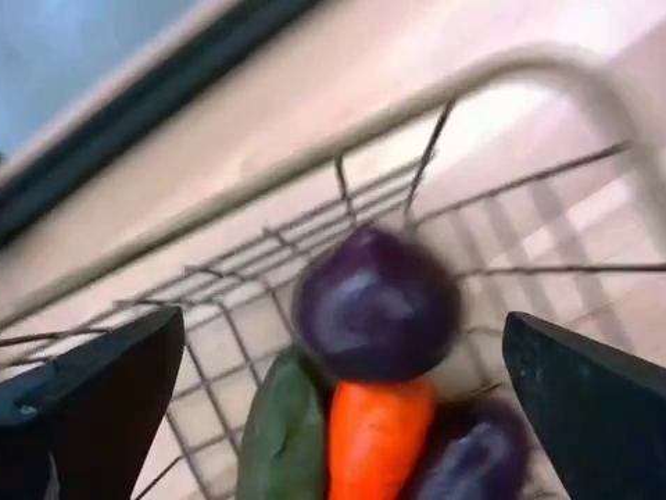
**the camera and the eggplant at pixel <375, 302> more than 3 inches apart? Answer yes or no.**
yes

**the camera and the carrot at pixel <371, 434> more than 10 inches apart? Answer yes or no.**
no

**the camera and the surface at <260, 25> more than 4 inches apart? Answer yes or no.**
yes

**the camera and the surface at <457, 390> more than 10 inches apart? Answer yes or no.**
no

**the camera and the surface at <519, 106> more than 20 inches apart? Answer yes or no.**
no

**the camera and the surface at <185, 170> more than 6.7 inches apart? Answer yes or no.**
yes

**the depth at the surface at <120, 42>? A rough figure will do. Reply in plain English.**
The camera is separated from the surface at <120, 42> by 9 inches.

